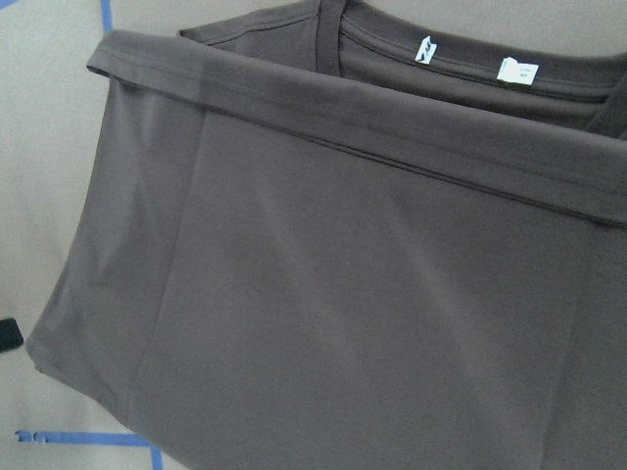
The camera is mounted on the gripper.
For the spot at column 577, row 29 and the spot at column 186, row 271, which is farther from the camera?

the spot at column 186, row 271

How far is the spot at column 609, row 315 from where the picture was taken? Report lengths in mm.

242 mm

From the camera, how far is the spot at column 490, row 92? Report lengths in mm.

264 mm

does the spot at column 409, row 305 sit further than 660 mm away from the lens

no

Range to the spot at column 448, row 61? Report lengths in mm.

272 mm

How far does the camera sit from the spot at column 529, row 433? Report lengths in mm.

255 mm

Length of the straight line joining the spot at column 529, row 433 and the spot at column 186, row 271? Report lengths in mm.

245 mm

